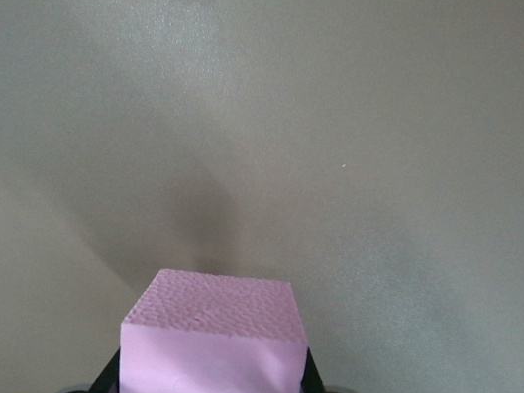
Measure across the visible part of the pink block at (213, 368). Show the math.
Actual span ≈ 5.9 cm
Endpoints: (121, 367), (302, 369)
Apparent span = √((302 - 121)² + (369 - 367)²) = 181 px
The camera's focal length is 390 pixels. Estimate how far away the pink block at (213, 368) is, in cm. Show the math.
Distance from the camera = focal length × actual span / apparent span = 390 × 5.9 / 181 = 12.7 cm
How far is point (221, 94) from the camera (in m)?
0.215
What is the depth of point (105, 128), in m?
0.221
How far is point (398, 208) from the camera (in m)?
0.228
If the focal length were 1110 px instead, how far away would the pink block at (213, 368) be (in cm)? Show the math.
Distance from the camera = focal length × actual span / apparent span = 1110 × 5.9 / 181 = 36.2 cm
